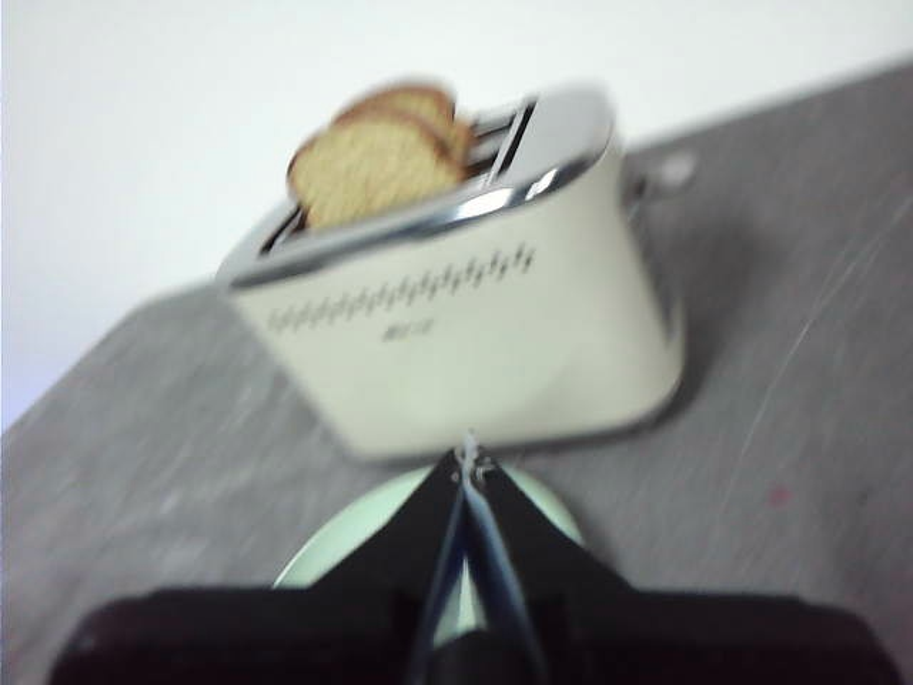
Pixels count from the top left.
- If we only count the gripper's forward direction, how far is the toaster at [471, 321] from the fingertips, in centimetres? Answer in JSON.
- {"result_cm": 20.7}
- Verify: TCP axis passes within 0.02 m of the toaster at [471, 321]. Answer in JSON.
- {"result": false}
